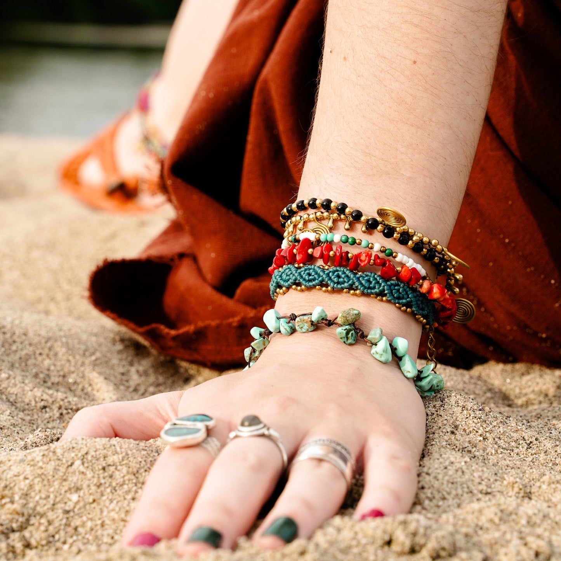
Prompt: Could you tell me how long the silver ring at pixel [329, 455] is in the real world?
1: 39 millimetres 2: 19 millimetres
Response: 2

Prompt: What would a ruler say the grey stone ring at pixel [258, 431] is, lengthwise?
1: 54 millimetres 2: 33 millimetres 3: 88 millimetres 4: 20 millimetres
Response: 4

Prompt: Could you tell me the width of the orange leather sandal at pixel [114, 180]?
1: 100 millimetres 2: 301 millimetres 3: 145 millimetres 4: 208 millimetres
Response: 1

